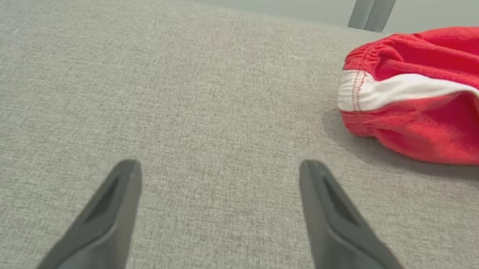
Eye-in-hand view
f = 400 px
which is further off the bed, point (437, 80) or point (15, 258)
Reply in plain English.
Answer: It's point (437, 80).
